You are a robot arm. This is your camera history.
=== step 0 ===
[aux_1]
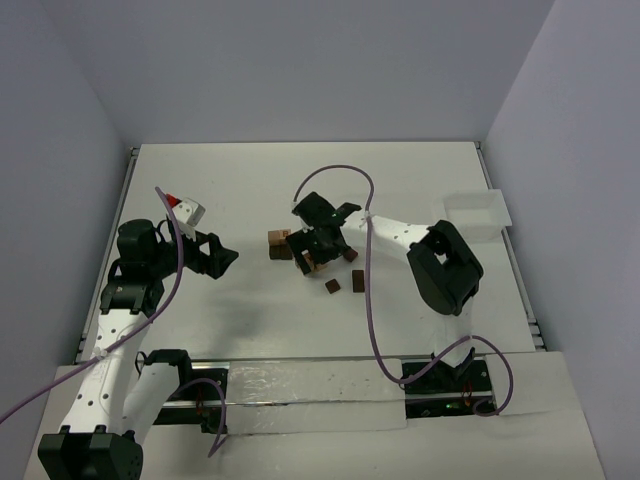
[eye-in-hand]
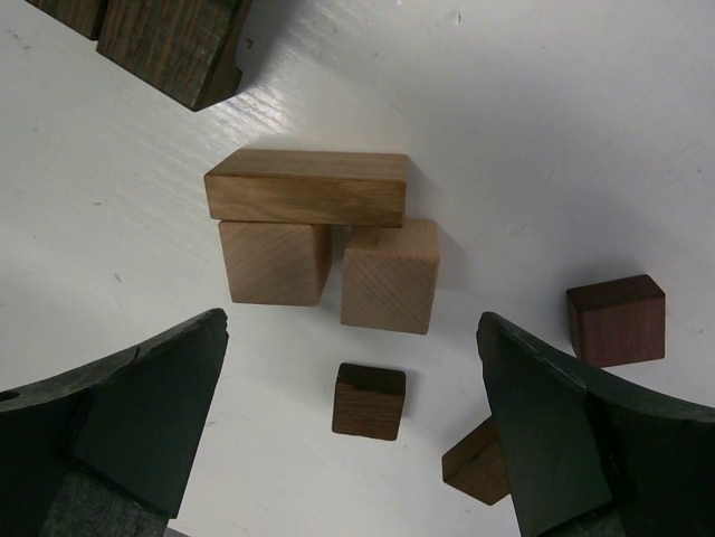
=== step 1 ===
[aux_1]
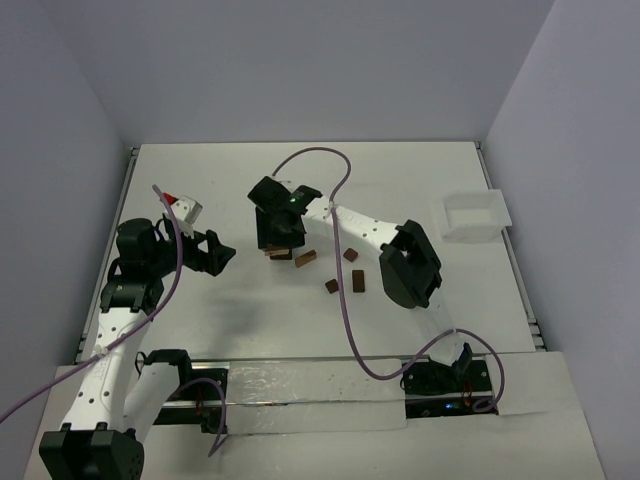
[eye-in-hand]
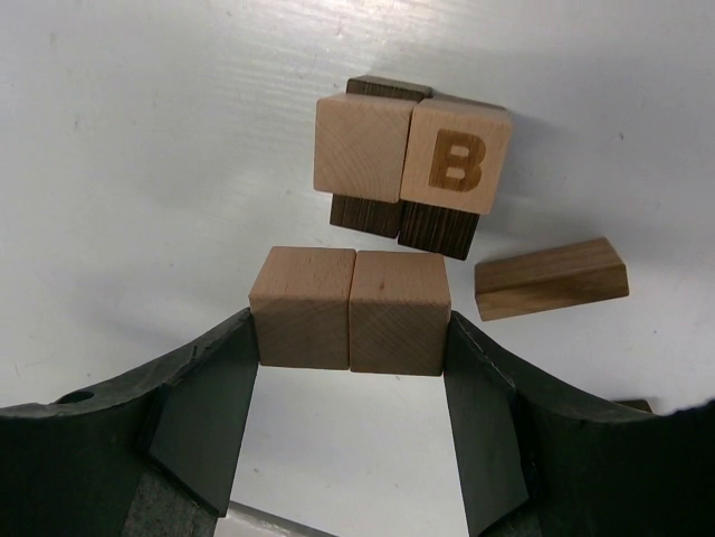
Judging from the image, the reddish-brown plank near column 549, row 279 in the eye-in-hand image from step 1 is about 59 millimeters long.
